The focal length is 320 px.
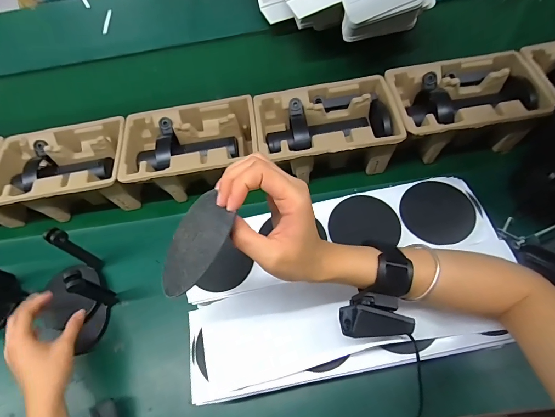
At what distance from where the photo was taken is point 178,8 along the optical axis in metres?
1.02

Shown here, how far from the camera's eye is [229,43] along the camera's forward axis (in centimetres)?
94.4

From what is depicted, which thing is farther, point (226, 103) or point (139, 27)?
point (139, 27)

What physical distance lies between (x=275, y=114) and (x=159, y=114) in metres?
0.20

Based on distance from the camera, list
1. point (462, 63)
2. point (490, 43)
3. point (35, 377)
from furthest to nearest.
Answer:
point (490, 43)
point (462, 63)
point (35, 377)

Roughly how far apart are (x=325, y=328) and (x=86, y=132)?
1.729 feet

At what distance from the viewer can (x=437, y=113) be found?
1.634ft

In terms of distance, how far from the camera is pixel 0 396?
0.47m

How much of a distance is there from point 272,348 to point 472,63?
0.55 metres

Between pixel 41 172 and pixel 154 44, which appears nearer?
pixel 41 172

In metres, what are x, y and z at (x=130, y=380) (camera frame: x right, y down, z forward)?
(-0.212, 0.248, 0.463)

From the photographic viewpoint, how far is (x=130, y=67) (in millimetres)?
1015

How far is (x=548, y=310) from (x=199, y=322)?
372mm

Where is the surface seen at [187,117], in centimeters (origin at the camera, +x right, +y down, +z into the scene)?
(-16.1, -16.3, 57.4)

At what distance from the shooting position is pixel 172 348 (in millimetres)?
468

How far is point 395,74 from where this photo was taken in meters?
0.54

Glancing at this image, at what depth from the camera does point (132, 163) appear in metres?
0.54

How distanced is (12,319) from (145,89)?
2.775 feet

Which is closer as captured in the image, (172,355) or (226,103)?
(172,355)

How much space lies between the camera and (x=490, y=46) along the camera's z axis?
916 millimetres

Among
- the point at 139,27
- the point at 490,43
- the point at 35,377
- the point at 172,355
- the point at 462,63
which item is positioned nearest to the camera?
the point at 35,377

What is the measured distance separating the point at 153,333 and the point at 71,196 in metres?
0.32

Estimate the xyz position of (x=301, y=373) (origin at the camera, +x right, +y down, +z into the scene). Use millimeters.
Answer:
(28, 192, 373)
